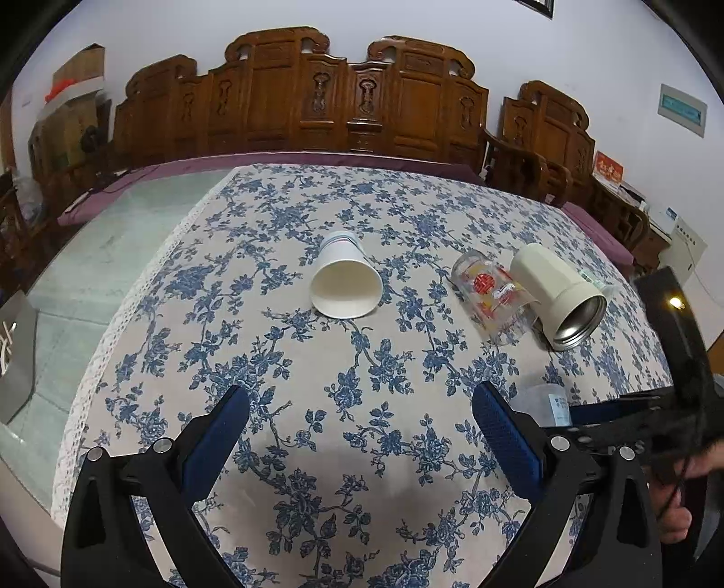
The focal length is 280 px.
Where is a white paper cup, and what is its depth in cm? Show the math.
Pixel: (345, 281)
Edge pixels: (316, 269), (384, 286)
Apparent size = √((384 - 316)² + (286 - 269)²) = 70 px
Physical size ≈ 6.6 cm
Distance from the camera = focal length · physical size / apparent size = 280 · 6.6 / 70 = 26.4 cm
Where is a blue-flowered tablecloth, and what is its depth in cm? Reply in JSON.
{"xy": [271, 362], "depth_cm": 24.0}
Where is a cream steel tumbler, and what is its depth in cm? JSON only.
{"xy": [559, 294], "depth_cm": 25.5}
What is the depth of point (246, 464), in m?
0.173
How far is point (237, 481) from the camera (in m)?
0.162
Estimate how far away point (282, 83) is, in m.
0.954
